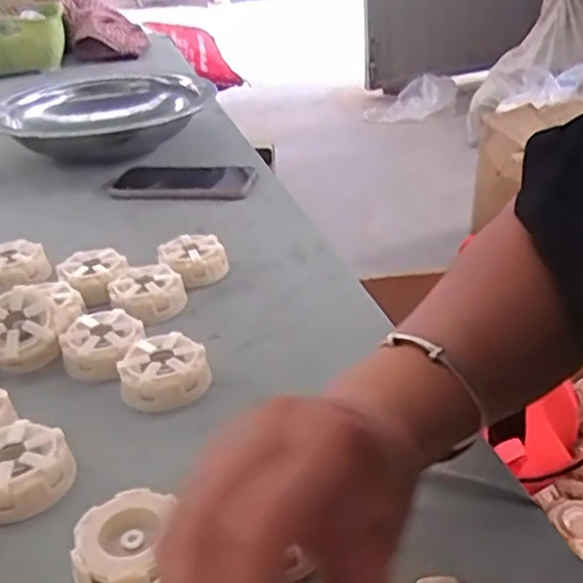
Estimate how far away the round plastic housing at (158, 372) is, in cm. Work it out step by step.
Edge pixels: (117, 372), (212, 372)
Actual size ≈ 6.8 cm
Apparent size = 212 - 117 = 95 px
Focal length ≈ 700 px
Distance = focal length × actual size / apparent size = 700 × 6.8 / 95 = 50.1 cm
